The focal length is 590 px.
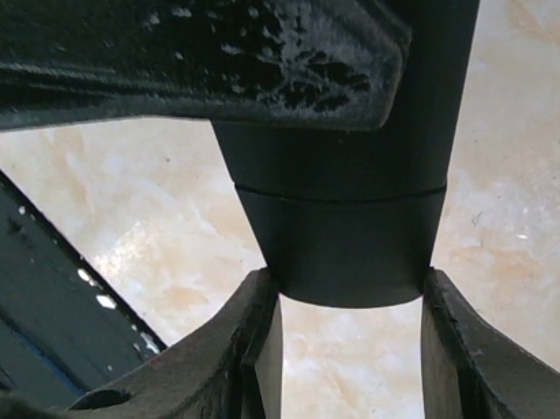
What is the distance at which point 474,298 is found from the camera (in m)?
0.268

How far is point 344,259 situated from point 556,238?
0.546 ft

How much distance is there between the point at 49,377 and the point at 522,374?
0.332 m

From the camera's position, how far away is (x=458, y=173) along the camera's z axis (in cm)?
24.8

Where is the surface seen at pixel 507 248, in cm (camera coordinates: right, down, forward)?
(10.2, 1.8, 25.4)

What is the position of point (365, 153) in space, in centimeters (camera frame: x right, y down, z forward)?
(1.4, -0.9, 9.2)

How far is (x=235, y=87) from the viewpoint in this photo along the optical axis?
0.213ft

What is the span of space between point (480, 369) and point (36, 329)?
318 millimetres

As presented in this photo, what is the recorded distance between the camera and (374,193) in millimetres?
100

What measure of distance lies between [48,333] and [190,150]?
0.145 m

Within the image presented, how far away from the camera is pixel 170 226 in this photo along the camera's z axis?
30.3 centimetres

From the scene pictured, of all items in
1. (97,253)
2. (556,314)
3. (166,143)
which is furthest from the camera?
(97,253)

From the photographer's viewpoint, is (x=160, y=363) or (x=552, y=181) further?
(x=552, y=181)

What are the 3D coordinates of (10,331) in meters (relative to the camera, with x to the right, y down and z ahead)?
(-0.148, 0.068, 0.353)

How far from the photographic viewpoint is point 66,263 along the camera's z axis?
1.080ft

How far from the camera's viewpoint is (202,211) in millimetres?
295

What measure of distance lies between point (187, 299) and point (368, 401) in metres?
0.109

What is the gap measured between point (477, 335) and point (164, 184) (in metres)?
0.221

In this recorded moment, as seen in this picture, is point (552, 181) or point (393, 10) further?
point (552, 181)

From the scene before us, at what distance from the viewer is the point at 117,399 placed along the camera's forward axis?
0.074 meters

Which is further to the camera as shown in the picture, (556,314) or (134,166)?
(134,166)

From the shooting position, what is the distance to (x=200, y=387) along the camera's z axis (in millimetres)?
78

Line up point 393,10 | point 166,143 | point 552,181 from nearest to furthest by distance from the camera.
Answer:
1. point 393,10
2. point 552,181
3. point 166,143
